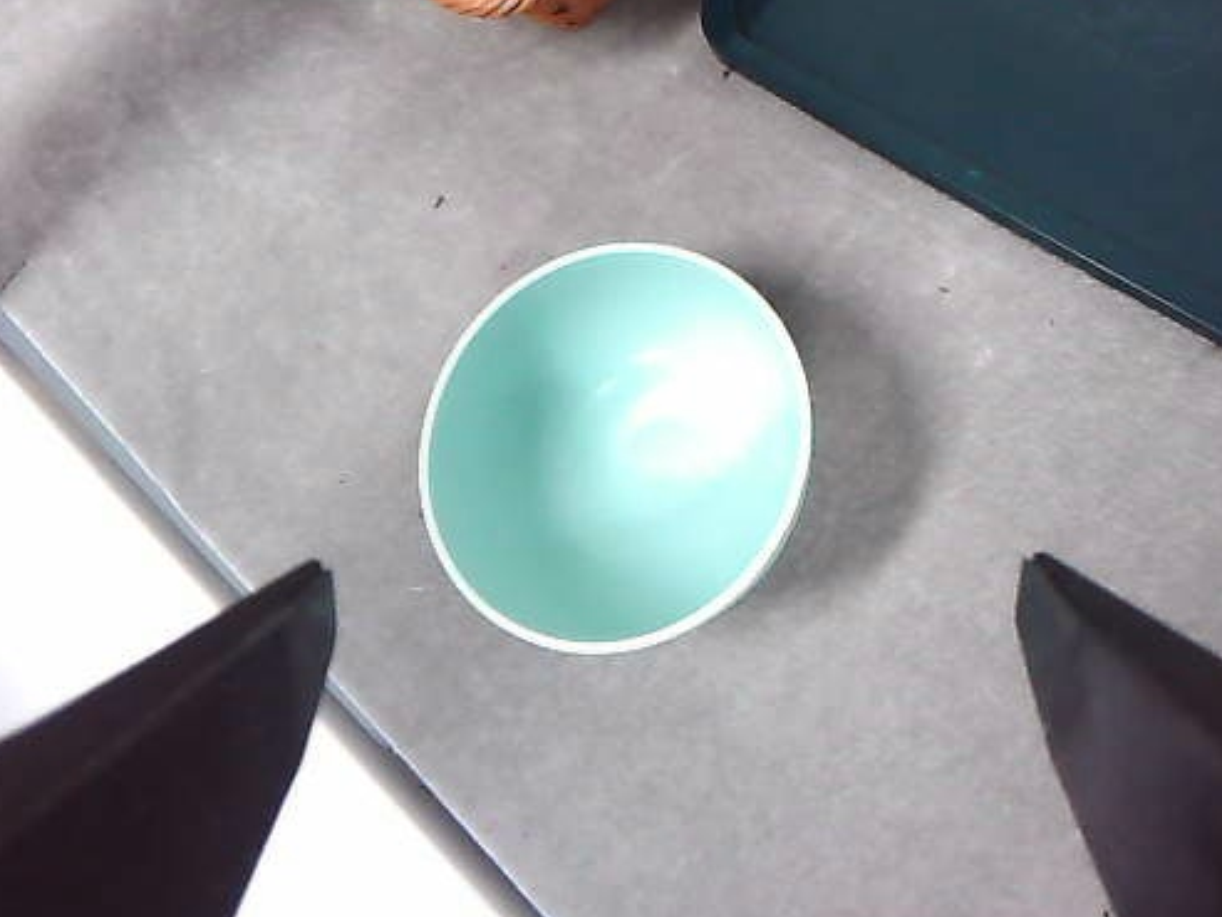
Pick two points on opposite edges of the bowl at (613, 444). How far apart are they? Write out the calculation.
Actual size ~ 12.1 cm
Edge pixels: (615, 244), (615, 653)
Size in pixels = 653 - 244 = 409 px
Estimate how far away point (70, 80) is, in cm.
52.6
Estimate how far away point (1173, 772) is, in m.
0.09
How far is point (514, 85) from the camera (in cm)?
44.3
